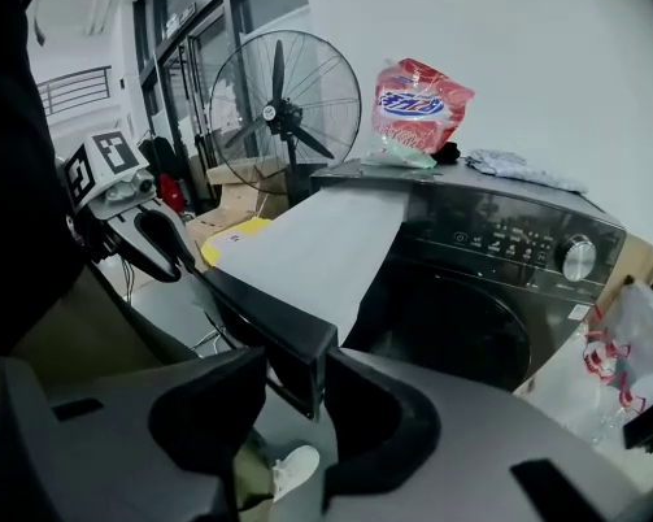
[request] What depth does the camera see the spot at (300, 152) at? Use a full sentence.
[reply] The range from the camera to the spot at (300, 152) is 144.9cm.
[request] Give me the range from the camera to the spot at (182, 227). Use a full sentence.
[reply] The distance from the camera to the spot at (182, 227) comes out to 23.1cm.
[request] please estimate depth for the spot at (164, 165)
Use a full sentence.
[reply] The distance between the lens and the spot at (164, 165) is 203.9cm.
